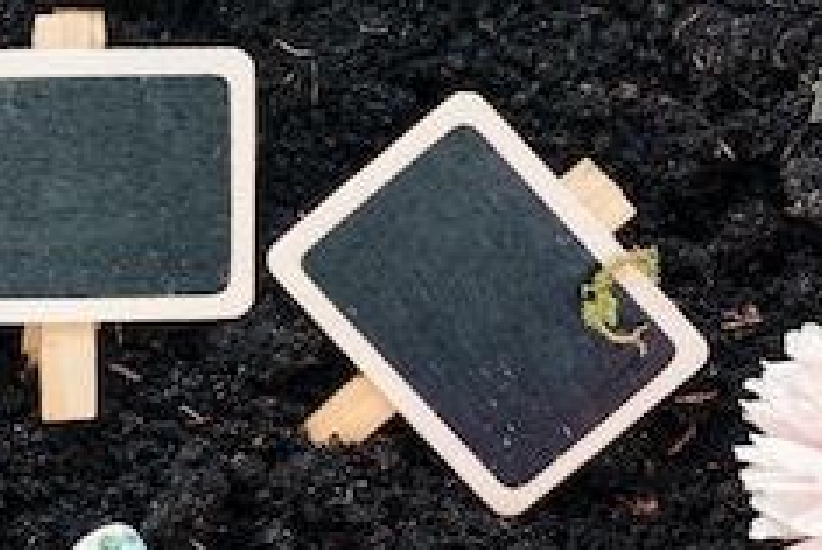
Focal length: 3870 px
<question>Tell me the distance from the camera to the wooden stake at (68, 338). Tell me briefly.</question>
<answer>Roughly 0.727 m.</answer>
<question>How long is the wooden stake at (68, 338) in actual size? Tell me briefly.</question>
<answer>0.078 m or so.</answer>
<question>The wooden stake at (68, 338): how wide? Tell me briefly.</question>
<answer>Close to 0.013 m.</answer>
